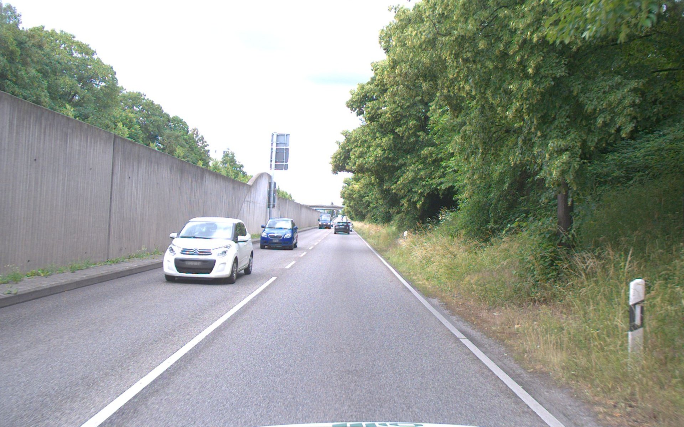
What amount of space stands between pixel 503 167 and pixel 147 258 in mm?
11044

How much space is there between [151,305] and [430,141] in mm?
20473

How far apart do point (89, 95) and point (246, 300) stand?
231 feet

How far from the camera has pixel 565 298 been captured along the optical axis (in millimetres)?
9697

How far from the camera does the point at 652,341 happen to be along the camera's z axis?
5639 mm

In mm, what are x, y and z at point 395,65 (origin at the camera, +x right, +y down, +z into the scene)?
(905, -2606, 10861)

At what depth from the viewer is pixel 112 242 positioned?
1551 cm

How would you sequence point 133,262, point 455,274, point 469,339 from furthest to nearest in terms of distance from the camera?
point 133,262
point 455,274
point 469,339

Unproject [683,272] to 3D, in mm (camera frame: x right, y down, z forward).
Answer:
(4450, 793, 7614)

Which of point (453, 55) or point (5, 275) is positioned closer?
point (453, 55)

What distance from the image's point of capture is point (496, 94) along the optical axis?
8.92 m

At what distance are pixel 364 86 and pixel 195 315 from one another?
23.5 meters

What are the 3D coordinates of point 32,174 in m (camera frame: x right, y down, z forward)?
(-6.26, -0.67, 11.41)

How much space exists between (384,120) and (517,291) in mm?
19597

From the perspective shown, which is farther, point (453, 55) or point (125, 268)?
point (125, 268)

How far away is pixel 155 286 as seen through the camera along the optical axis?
1256 cm

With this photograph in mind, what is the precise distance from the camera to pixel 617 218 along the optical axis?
37.6ft

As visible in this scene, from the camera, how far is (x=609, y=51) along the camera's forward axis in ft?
30.3

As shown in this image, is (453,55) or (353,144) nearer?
(453,55)

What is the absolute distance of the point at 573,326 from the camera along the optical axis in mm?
6595

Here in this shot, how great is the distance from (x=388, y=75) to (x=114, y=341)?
6.47m

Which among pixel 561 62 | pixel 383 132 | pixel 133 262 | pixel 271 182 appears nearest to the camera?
pixel 561 62

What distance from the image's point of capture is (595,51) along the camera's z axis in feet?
30.2
